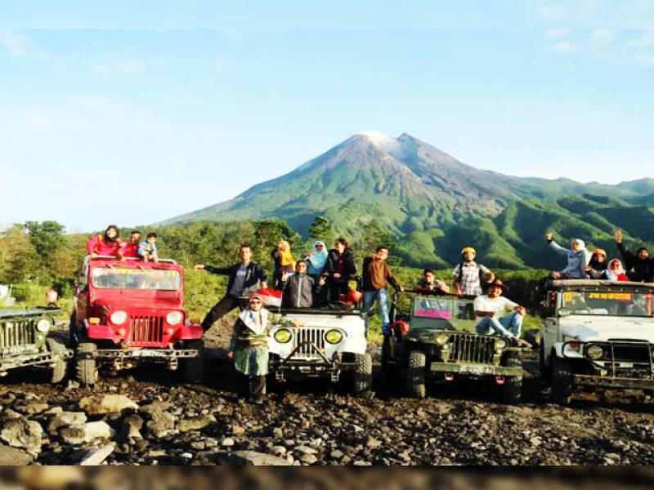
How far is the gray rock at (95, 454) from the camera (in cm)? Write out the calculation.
Endpoints: (78, 464), (115, 446)
Actual size ≈ 36.3 cm
Size in the image = √((115 - 78)² + (464 - 446)²) = 41 px
Focal length ≈ 670 px
Depth = focal length × actual size / size in the image = 670 × 36.3 / 41 = 593.2 cm
